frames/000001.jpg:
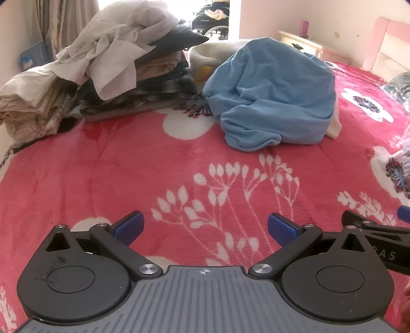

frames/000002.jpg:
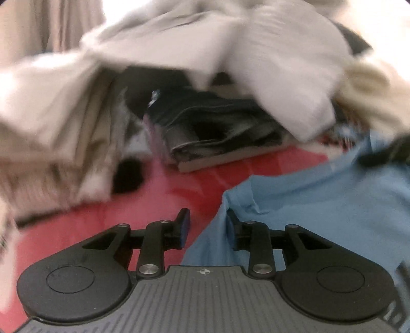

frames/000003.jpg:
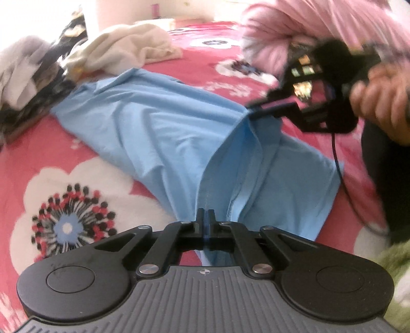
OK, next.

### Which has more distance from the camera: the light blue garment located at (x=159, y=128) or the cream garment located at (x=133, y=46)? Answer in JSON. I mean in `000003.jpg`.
{"estimate": "cream garment"}

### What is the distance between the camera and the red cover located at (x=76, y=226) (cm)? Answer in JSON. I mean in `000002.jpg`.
{"estimate_cm": 15.5}

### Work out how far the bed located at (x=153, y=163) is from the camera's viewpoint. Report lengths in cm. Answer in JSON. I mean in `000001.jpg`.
{"estimate_cm": 26.8}

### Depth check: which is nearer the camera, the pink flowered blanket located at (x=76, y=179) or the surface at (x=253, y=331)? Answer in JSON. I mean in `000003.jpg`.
{"estimate": "surface at (x=253, y=331)"}

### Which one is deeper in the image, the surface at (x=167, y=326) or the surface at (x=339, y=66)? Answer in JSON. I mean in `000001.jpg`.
{"estimate": "surface at (x=339, y=66)"}

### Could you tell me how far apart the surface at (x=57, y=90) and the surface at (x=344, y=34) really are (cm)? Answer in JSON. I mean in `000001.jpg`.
{"estimate_cm": 191.6}

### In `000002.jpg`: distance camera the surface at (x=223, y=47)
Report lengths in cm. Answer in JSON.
{"estimate_cm": 9.7}

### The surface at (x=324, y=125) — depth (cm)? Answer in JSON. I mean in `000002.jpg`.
{"estimate_cm": 11.6}

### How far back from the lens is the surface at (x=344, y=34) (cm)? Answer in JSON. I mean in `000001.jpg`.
{"estimate_cm": 100.3}

